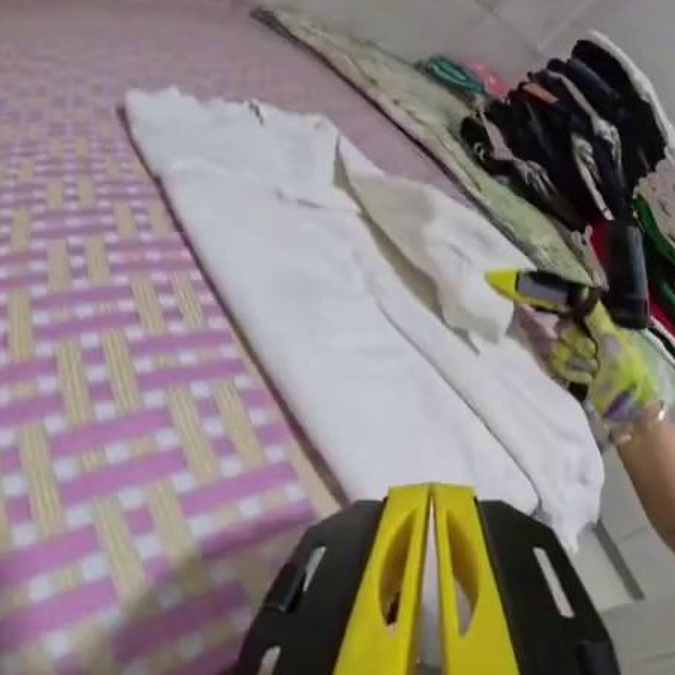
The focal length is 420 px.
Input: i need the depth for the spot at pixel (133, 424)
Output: Roughly 219 mm from the viewpoint.
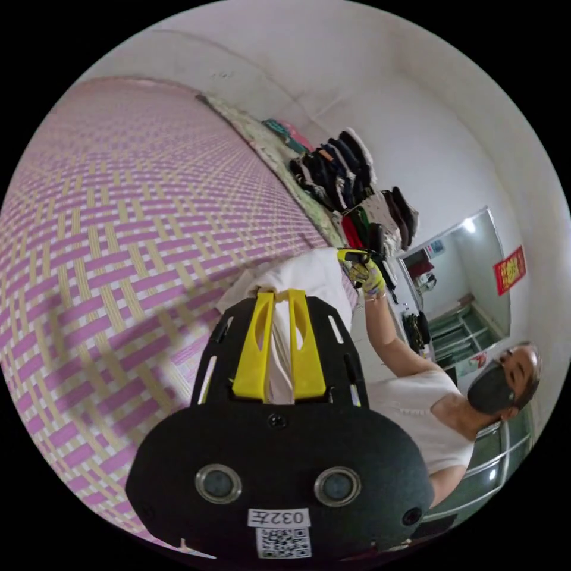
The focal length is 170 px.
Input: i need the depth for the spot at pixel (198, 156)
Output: Roughly 368 mm from the viewpoint.
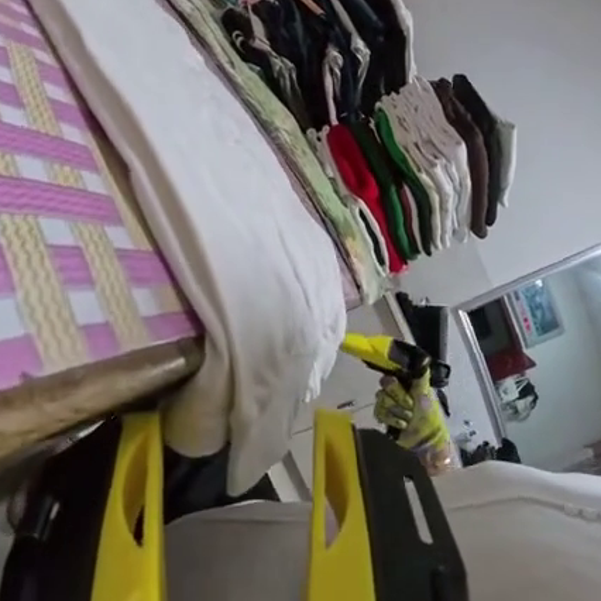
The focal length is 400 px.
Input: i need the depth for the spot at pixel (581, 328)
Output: Roughly 3726 mm from the viewpoint.
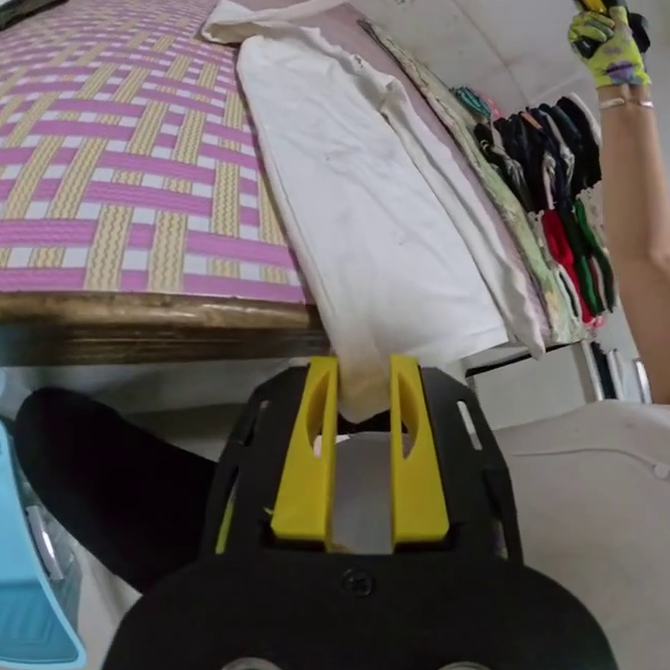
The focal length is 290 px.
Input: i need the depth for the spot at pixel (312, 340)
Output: Roughly 181 mm from the viewpoint.
